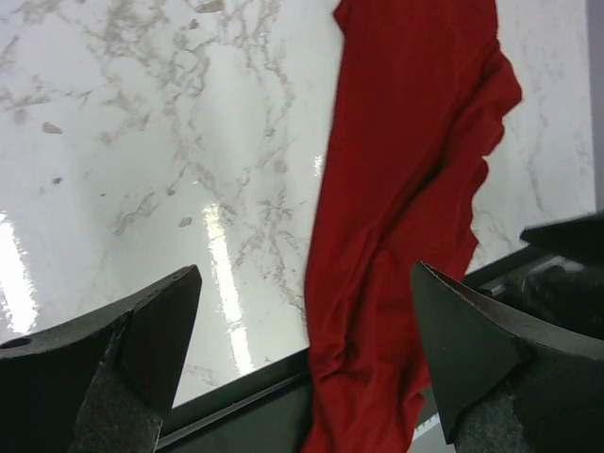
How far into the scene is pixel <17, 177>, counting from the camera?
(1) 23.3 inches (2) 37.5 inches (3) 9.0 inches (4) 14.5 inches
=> 3
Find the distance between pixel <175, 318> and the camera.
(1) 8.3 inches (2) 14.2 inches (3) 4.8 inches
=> 3
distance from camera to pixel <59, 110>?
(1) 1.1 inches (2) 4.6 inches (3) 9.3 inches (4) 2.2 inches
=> 3
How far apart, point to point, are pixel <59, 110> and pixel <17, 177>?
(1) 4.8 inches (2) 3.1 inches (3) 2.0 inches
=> 3
